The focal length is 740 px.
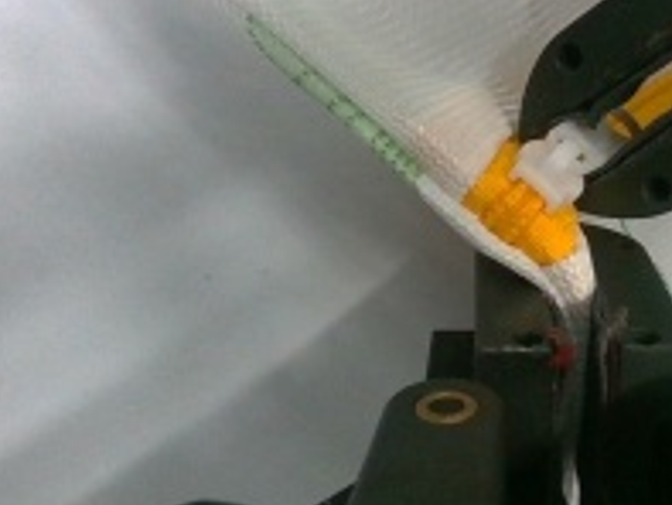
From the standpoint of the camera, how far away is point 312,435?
0.119 metres

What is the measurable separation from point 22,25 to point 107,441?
67 millimetres

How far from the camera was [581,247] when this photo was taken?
9.0 centimetres

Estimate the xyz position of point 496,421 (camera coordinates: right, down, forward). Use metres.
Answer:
(0.015, 0.015, 0.066)

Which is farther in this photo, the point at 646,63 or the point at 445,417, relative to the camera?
the point at 646,63

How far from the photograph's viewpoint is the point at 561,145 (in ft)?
0.308

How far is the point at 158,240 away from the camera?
12.3 cm

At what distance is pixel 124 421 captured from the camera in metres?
0.115

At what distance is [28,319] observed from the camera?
0.384 feet

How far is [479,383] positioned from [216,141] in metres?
0.073

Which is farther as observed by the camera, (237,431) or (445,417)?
(237,431)

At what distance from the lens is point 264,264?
12.6 cm

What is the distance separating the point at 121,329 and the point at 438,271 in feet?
0.160

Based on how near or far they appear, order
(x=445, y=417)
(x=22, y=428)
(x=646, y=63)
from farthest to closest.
(x=22, y=428), (x=646, y=63), (x=445, y=417)

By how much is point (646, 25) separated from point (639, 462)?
53mm

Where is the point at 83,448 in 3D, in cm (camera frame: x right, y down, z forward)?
(-3.5, 2.8, 11.3)

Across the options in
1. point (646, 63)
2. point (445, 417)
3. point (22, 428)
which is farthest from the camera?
point (22, 428)

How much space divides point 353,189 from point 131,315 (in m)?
0.039

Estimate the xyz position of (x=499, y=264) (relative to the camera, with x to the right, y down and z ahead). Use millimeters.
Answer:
(21, 2, 92)

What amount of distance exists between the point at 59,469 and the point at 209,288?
1.28 inches

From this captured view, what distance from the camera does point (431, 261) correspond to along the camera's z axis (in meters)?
0.122

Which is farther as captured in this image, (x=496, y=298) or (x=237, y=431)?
(x=237, y=431)

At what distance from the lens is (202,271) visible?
0.404 ft
